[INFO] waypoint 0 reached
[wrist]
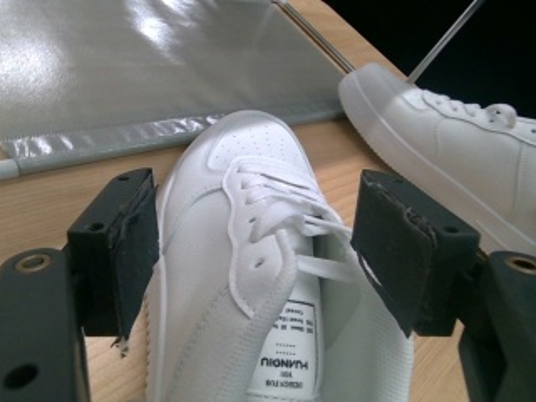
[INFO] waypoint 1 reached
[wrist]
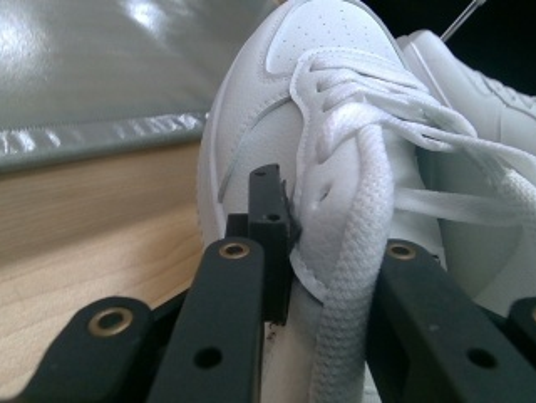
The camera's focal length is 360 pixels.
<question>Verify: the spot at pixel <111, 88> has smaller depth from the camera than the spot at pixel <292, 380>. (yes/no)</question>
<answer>no</answer>
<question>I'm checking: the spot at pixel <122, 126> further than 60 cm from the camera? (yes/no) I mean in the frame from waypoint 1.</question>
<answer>no</answer>
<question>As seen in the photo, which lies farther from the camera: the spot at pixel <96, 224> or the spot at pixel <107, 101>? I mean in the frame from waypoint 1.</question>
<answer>the spot at pixel <107, 101></answer>
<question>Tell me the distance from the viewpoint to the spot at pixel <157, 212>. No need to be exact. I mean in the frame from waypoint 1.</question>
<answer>23 cm</answer>
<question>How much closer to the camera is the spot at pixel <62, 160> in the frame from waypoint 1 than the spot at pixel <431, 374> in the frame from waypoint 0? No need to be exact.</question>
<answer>4 cm</answer>
